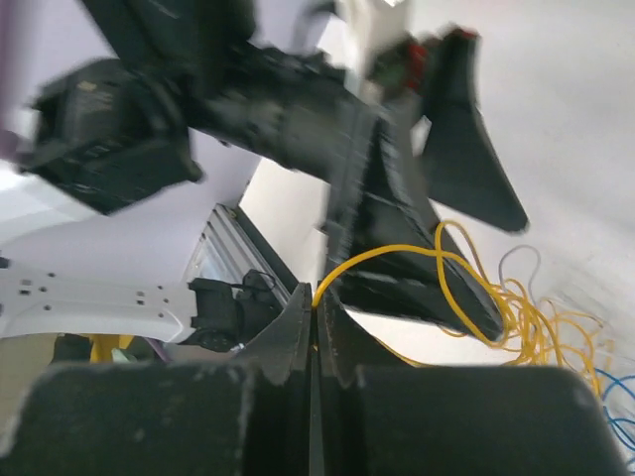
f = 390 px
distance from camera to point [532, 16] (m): 0.380
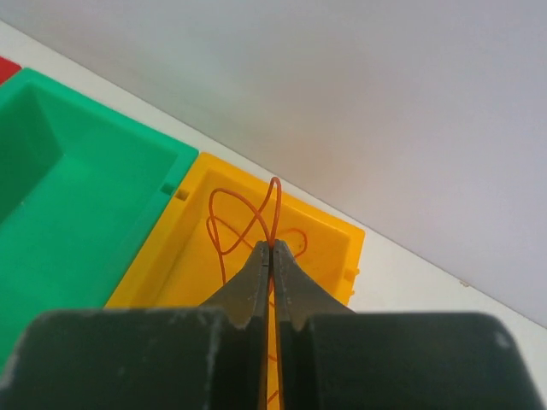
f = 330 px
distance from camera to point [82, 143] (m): 0.241
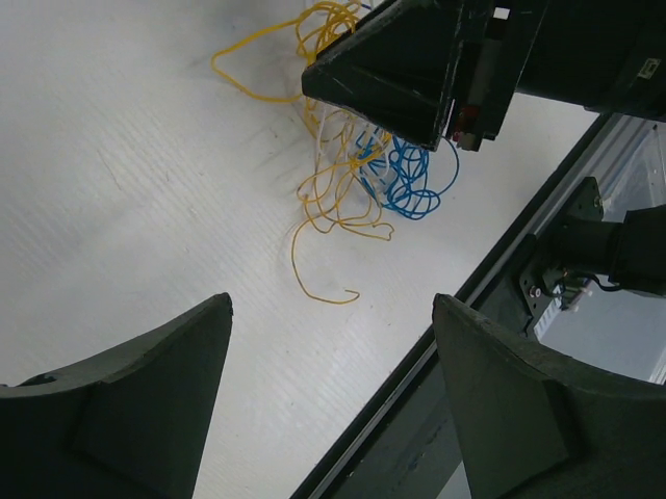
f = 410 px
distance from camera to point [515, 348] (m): 0.093
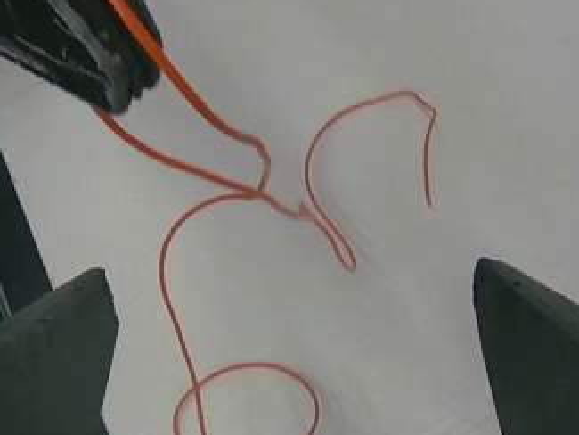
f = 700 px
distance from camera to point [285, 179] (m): 0.371
